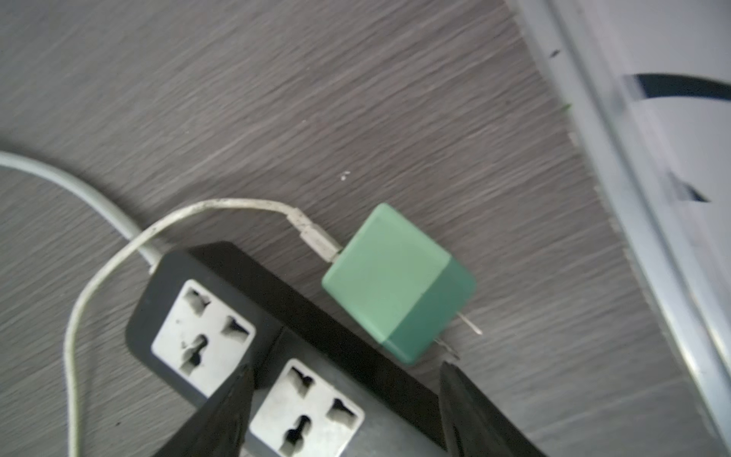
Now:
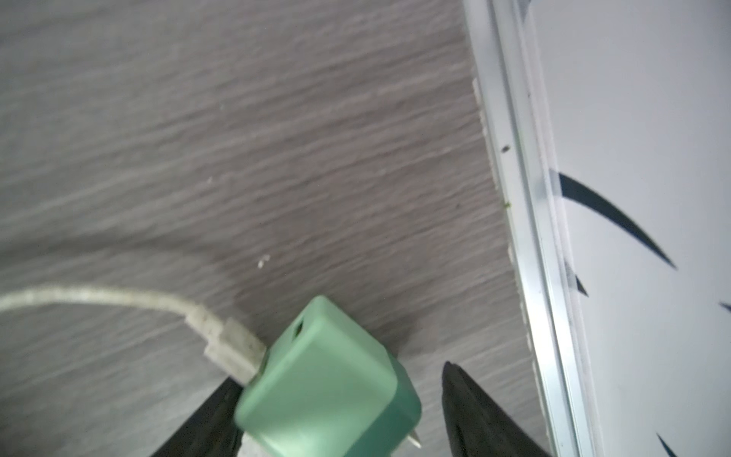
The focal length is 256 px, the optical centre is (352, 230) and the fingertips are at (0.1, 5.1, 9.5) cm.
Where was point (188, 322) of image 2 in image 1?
[289, 219]
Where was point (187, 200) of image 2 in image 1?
[290, 138]
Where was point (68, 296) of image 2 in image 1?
[220, 203]
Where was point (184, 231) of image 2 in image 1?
[290, 161]
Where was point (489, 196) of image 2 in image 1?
[538, 88]
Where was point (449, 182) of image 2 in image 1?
[495, 83]
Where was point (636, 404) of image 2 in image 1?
out of view
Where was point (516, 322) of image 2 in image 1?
[594, 206]
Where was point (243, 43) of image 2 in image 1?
[319, 21]
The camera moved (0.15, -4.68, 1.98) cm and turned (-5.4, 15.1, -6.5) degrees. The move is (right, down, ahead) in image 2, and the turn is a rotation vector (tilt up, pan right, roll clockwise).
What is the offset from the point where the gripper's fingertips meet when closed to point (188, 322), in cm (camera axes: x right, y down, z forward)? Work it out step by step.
In image 1: (289, 219)
Lens distortion: small
Without the rotation = (289, 219) rotated by (5.4, -15.1, 6.5) degrees = (213, 180)
Disparity in y = 180 - 322 = -142 px
Pixels from centre = 180 - 230 = -50 px
Depth = (focal length * move down - pixels from centre * move ahead) / disparity = (256 * (-4.68) - (-50) * 1.98) / (-142) = (-1198.08 - (-99)) / (-142) = -1099.08 / (-142) = 7.7 cm
Right of the camera: about -4.9 cm
Down from the camera: about 2.6 cm
Offset = (right, down, depth) - fingertips = (-4.9, 2.6, 7.7) - (0.1, 5.1, 9.5) = (-5.0, -2.5, -1.8) cm
If I closed now, would that point be between the fingertips? no
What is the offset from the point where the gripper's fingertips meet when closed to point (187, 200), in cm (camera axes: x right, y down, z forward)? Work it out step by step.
In image 1: (290, 138)
Lens distortion: small
Without the rotation = (290, 138) rotated by (5.4, -15.1, 6.5) degrees = (222, 86)
Disparity in y = 86 - 200 = -114 px
Pixels from centre = 86 - 230 = -144 px
Depth = (focal length * move down - pixels from centre * move ahead) / disparity = (256 * (-4.68) - (-144) * 1.98) / (-114) = (-1198.08 - (-285.12)) / (-114) = -912.96 / (-114) = 8.0 cm
Right of the camera = (x - centre x) * depth / focal length = (187 - 352) * 8.0 / 256 = -5.2 cm
Down from the camera = (y - centre y) * depth / focal length = (200 - 230) * 8.0 / 256 = -0.9 cm
Offset = (right, down, depth) - fingertips = (-5.2, -0.9, 8.0) - (0.1, 5.1, 9.5) = (-5.3, -6.0, -1.5) cm
If I closed now, would that point be between the fingertips? no
